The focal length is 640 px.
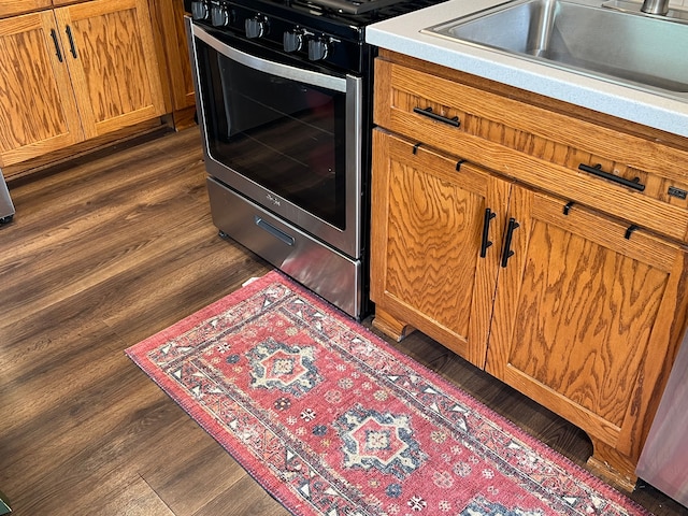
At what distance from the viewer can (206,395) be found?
1.76 metres

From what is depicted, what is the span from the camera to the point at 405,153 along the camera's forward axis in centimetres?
159

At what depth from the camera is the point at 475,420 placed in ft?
5.52

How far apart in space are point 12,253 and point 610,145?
207cm

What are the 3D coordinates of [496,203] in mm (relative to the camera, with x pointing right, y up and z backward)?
(344, 123, -1453)

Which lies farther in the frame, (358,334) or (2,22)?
(2,22)

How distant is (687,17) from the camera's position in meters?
1.56

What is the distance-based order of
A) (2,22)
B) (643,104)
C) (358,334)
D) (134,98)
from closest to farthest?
1. (643,104)
2. (358,334)
3. (2,22)
4. (134,98)

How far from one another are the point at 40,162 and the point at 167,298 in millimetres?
1199

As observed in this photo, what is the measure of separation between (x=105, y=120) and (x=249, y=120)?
1167 mm

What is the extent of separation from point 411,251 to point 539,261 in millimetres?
383

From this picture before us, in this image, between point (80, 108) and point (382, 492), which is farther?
point (80, 108)

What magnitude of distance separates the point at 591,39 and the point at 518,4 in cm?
22

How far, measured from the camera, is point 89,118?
2.81m

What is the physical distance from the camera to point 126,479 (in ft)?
5.08

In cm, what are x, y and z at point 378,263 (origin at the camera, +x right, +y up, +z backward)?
(10, -2, -184)

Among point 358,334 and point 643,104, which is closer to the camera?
point 643,104

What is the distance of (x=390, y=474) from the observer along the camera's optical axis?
60.9 inches

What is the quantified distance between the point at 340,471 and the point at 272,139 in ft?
3.25

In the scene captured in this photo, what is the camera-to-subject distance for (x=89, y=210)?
2.60m

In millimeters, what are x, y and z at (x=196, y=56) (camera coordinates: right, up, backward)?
(-468, 638, -2035)

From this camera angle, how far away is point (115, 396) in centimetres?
177

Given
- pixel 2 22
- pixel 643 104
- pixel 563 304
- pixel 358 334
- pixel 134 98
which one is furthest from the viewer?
pixel 134 98
